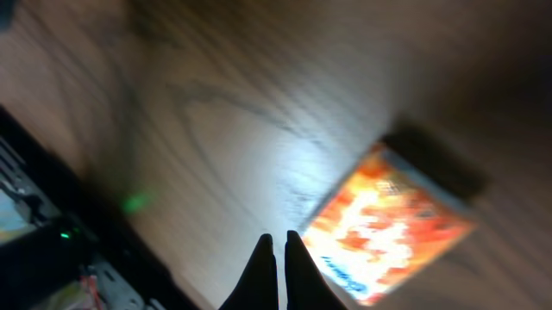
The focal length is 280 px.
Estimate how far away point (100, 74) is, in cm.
23.8
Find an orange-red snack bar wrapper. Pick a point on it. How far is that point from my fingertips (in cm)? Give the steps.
Where the fingertips would meet: pixel (272, 256), depth ≈ 9.5 cm
Orange-red snack bar wrapper: pixel (392, 220), depth ≈ 13.3 cm
Ahead = object depth − fingertip depth = 13.3 − 9.5 = 3.8 cm
Right of the fingertips ≈ 5.7 cm
Down from the fingertips ≈ -0.3 cm
Straight-line distance = √(ahead² + right² + down²) = √(3.8² + 5.7² + (-0.3)²) = 6.9 cm
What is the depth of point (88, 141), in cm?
26.9
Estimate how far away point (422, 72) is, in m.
0.14
